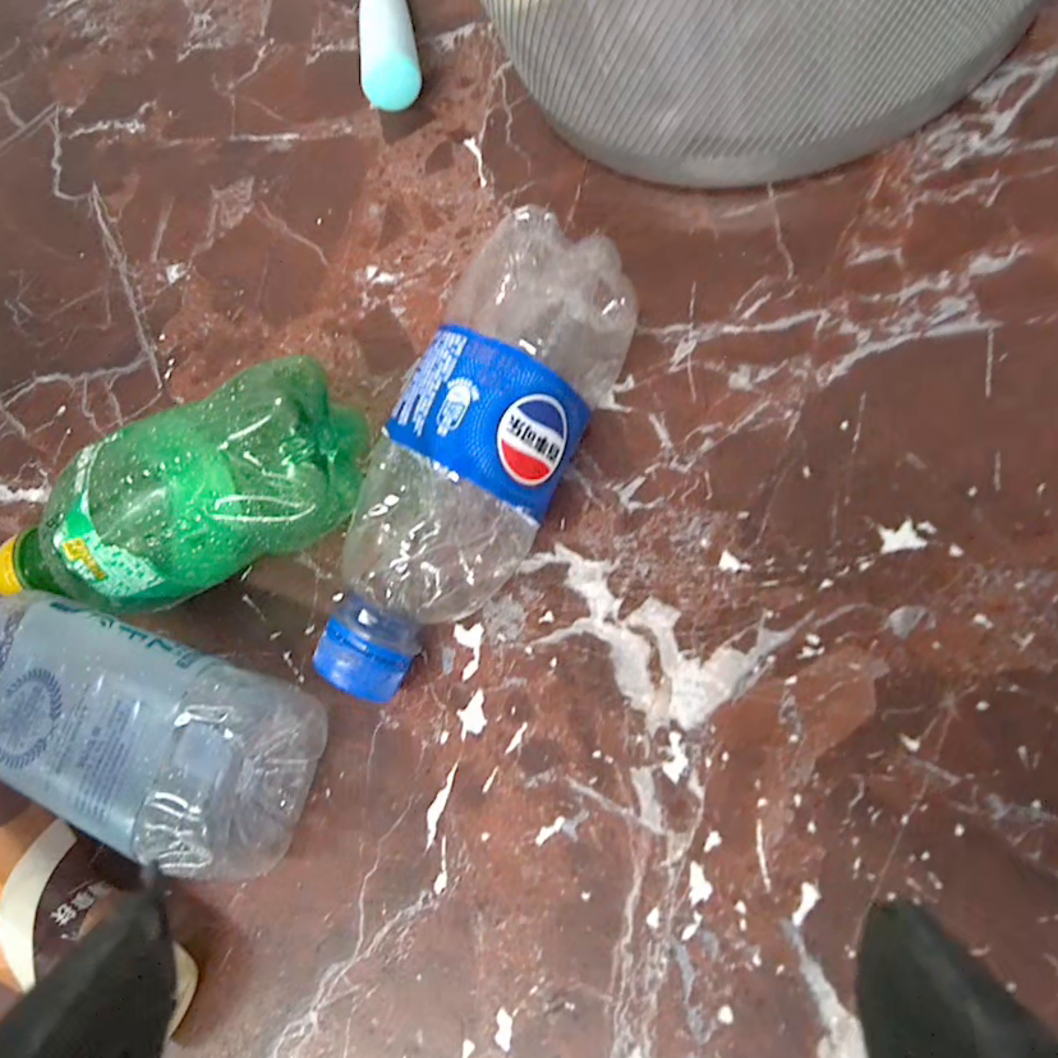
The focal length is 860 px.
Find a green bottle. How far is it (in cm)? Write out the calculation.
Location: (216, 483)
Edges: (142, 420), (218, 583)
Size in pixels = √((218 - 142)² + (583 - 420)²) = 180 px
Physical size ≈ 5.9 cm
Distance = focal length × physical size / size in pixels = 860 × 5.9 / 180 = 28.2 cm
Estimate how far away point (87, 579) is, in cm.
29.9
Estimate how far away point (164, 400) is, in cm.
38.0
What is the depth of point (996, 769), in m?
0.23
